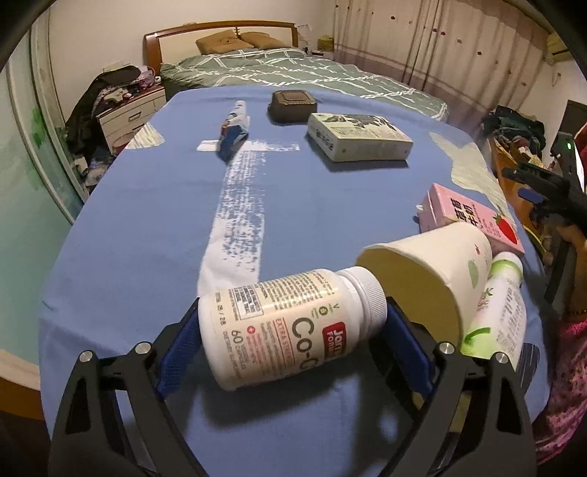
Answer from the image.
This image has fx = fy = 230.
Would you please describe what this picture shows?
A black gripper holds a white labelled can on its side over a blue table with several boxes and containers on it, and a bed is visible in the background.
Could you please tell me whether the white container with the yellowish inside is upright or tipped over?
Tipped over
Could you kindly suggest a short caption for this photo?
Robot gripper grasping a can
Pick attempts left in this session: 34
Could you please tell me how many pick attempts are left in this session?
There are 34 pick attempts left in this session.
Based on this photo, what's the distance between point column 443, row 97 and the pale box at column 358, row 141? Give it in millimetres. Digits only.
2951
